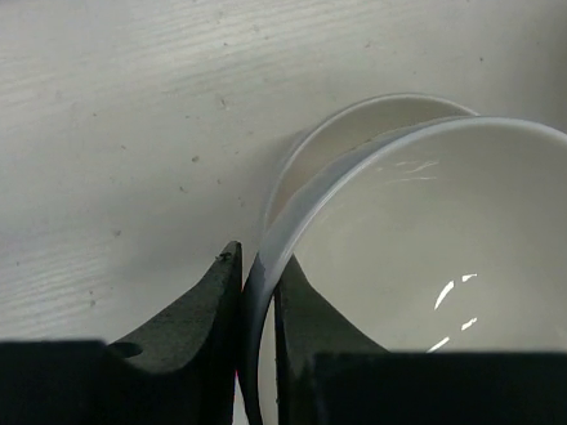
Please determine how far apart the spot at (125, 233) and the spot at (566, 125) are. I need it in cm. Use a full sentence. The estimated distance from the spot at (566, 125) to the spot at (125, 233) is 23.9 centimetres.
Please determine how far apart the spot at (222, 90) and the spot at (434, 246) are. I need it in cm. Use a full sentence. The estimated distance from the spot at (434, 246) to the spot at (222, 90) is 12.3 centimetres.
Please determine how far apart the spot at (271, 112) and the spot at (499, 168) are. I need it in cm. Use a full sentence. The estimated distance from the spot at (499, 168) to the spot at (271, 112) is 12.2 centimetres.
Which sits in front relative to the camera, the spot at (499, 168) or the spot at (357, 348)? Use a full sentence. When the spot at (499, 168) and the spot at (357, 348) are compared by distance to the camera, the closer is the spot at (357, 348).
